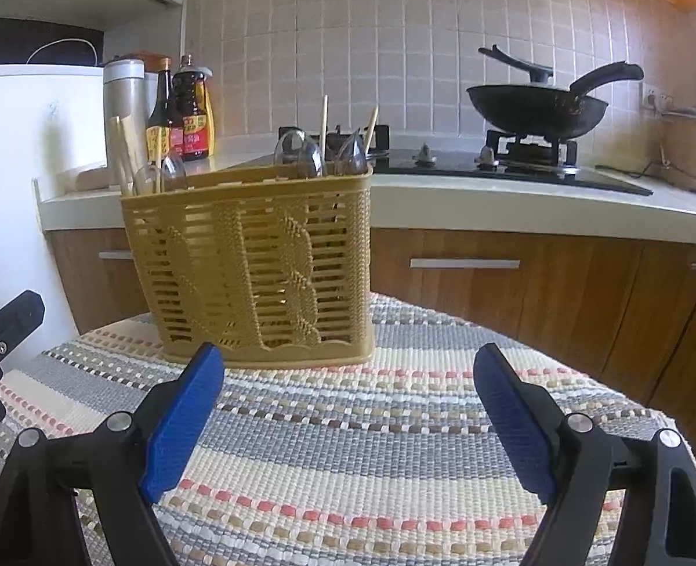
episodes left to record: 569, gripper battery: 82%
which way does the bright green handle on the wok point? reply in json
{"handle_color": "black", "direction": "right", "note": "the wok's handle is black, not bright green"}
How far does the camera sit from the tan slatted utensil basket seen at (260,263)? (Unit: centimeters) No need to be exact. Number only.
23
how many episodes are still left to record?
569 episodes
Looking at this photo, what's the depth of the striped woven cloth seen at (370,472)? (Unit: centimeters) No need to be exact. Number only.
18
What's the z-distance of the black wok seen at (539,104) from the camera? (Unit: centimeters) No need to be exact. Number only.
50
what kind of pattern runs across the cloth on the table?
woven stripes in several colors
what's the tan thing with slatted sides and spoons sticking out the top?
it's a plastic basket for holding utensils.
